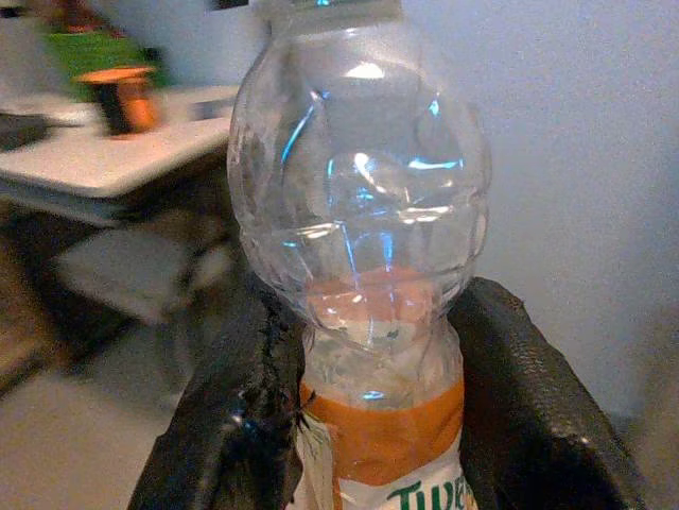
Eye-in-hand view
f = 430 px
> What's the depth to the point at (372, 356)? Answer in inches. Just the number.
3
> What's the depth to the point at (142, 20)? Answer in inches. Just the number.
38
> What's the depth to the point at (315, 385)? Answer in inches. Just the number.
3
> What's the depth to the point at (301, 485)? Answer in inches. Just the number.
3
> What's the depth to the point at (474, 409)? Answer in inches. Just the number.
3
> Would the point at (380, 398) be more than 1.3 in from the camera in this shot?
Yes.
> Compute the norm of the vector from the point at (142, 20) to the point at (301, 485). Answer in inches. Just the number.
45
